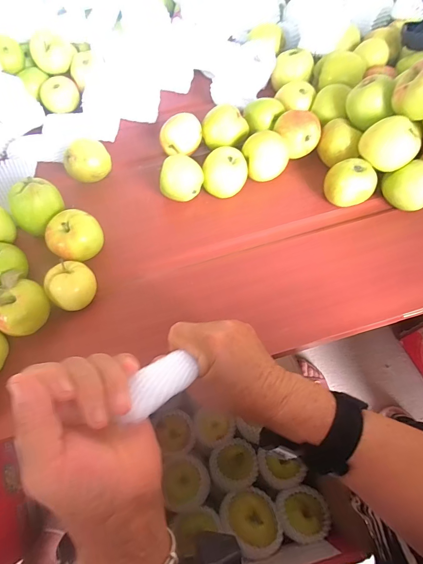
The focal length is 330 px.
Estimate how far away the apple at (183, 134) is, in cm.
48.7
